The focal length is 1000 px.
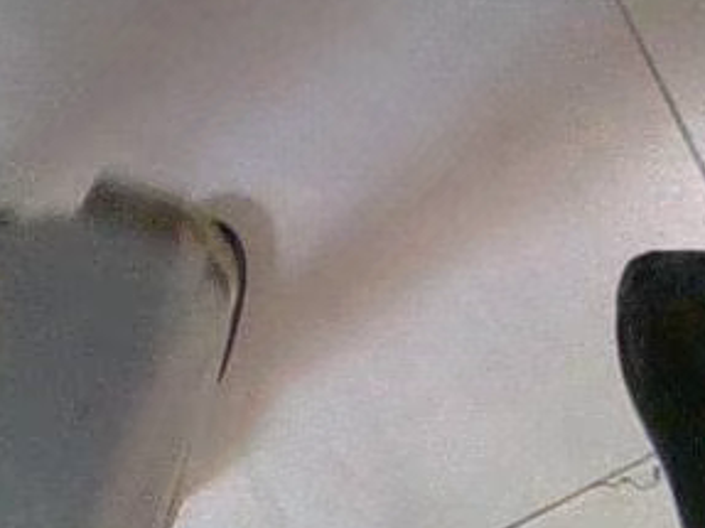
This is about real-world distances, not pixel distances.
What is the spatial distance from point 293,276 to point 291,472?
12.5cm

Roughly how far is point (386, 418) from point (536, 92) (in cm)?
22.4

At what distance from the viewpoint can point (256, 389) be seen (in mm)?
635

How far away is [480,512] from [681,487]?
0.574 m

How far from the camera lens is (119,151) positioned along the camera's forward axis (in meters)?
0.608

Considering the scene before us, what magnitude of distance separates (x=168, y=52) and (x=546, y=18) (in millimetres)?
235

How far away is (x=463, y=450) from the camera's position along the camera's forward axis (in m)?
0.647

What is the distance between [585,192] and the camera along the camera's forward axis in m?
0.635

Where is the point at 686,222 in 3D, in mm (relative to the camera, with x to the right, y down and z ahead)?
(206, -27, 644)

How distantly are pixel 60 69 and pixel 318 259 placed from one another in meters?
0.199

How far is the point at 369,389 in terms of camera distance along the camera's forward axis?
0.639 meters

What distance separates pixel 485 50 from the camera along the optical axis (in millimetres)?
620

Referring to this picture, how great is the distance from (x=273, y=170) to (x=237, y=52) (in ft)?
0.252

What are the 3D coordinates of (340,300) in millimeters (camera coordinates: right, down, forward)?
(-9, 22, 631)

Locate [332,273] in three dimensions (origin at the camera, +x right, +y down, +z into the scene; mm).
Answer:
(-13, 6, 628)

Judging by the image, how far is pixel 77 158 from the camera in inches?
23.86

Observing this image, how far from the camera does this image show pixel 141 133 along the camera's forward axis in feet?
1.993

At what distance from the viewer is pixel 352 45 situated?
0.613 meters
